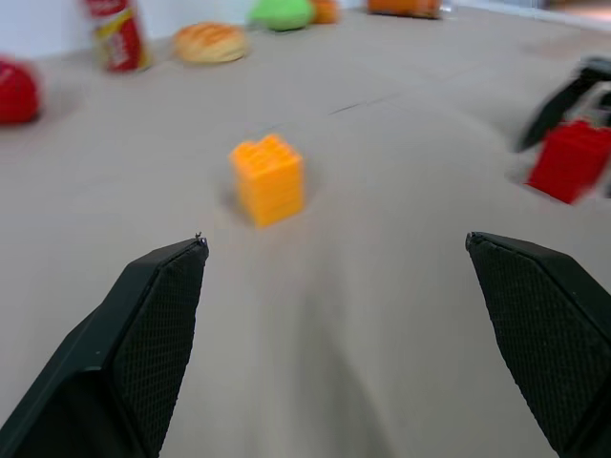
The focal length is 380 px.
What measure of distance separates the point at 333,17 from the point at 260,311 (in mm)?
624

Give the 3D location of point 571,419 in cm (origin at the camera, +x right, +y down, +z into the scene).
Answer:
(4.6, 3.3, 6.4)

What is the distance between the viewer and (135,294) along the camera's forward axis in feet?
0.221

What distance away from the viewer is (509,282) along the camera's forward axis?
3.29 inches

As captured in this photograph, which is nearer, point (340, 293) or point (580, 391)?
point (580, 391)

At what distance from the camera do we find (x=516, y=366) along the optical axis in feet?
0.263

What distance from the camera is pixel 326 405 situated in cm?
14.6

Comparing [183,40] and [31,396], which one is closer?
[31,396]

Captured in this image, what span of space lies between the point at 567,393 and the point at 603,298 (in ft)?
0.058

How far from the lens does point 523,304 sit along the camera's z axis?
7.7cm

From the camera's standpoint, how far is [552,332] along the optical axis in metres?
0.068

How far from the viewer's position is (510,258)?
0.083m

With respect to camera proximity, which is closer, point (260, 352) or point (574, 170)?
point (260, 352)

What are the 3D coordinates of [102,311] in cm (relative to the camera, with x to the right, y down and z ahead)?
(-3.5, 1.4, 6.4)

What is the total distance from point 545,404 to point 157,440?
73 mm

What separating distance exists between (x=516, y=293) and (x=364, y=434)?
0.286 feet

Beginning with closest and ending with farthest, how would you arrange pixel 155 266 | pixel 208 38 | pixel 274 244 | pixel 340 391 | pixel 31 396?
pixel 31 396, pixel 155 266, pixel 340 391, pixel 274 244, pixel 208 38

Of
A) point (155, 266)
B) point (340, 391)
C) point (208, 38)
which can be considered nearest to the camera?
point (155, 266)

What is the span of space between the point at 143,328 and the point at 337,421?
10.3 centimetres

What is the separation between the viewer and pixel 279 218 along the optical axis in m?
0.234

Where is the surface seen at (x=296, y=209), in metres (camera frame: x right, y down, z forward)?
(-0.006, -0.013, 0.237)

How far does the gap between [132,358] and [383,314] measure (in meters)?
0.135

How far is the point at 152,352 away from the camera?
0.220 ft
